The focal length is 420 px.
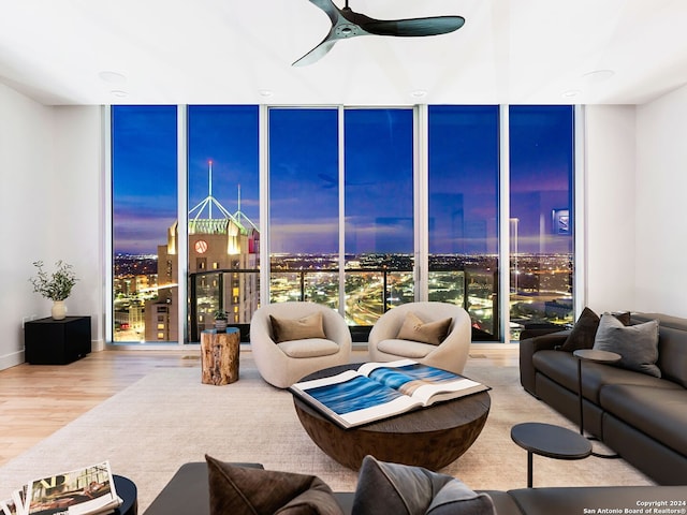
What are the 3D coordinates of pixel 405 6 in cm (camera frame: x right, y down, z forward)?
(45, -185, 306)

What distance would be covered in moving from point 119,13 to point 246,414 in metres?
3.16

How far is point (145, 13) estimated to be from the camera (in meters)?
3.10

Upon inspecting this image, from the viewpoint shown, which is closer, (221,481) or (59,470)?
(221,481)

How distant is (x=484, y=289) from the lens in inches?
216

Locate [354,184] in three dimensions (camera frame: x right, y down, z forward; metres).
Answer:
(0.15, -0.97, 5.46)

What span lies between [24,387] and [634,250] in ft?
22.4

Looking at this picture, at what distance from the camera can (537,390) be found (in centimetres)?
342

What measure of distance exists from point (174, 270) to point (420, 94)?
3.76 m

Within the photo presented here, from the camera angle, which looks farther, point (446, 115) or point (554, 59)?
point (446, 115)

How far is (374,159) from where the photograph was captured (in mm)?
5488

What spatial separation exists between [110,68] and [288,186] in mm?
2291

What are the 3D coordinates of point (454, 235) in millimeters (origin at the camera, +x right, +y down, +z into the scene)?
(1457, -288, 5449)

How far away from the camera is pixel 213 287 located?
555 centimetres

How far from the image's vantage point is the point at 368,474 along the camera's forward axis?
35.9 inches

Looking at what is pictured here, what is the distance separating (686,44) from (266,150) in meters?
4.33

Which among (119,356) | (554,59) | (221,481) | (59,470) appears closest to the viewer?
(221,481)

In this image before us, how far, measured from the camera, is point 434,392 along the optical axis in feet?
7.84

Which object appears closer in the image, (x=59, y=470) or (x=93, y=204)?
(x=59, y=470)

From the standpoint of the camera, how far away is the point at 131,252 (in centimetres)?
545

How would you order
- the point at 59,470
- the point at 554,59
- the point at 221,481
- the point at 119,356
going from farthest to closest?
the point at 119,356 → the point at 554,59 → the point at 59,470 → the point at 221,481

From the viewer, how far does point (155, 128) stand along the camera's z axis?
5461mm

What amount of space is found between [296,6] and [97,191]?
3.68 metres
